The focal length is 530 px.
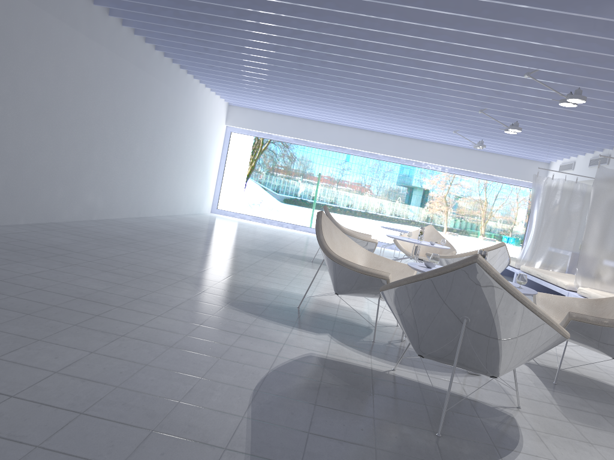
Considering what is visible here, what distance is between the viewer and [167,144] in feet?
28.8

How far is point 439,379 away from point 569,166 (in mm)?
8445

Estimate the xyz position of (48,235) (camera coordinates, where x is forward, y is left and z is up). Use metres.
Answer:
(5.06, 2.46, -0.05)

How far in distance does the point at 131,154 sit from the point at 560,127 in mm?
6208

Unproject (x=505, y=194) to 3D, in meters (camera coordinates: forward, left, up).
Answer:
(13.00, -4.86, 0.86)

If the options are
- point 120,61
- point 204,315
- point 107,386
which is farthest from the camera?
point 120,61

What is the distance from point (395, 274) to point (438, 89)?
12.1 ft

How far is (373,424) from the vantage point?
2152 mm

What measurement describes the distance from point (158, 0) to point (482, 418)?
16.3ft

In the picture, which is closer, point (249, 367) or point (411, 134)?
point (249, 367)

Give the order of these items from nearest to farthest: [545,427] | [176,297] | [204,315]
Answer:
1. [545,427]
2. [204,315]
3. [176,297]

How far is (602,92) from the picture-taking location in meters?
5.69

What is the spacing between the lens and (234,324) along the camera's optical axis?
321 centimetres

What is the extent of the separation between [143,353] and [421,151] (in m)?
9.80

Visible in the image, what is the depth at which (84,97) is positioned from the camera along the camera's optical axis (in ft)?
19.9

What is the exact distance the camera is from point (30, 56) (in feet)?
16.5

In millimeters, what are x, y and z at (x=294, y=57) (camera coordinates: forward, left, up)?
(6713, 155, 2176)

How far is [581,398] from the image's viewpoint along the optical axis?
310 centimetres

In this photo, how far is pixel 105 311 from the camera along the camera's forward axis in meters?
2.97

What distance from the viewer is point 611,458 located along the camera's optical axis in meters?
2.28

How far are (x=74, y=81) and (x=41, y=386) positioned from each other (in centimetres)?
474

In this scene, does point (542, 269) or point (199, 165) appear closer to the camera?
point (542, 269)

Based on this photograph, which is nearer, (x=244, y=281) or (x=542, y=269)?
(x=244, y=281)
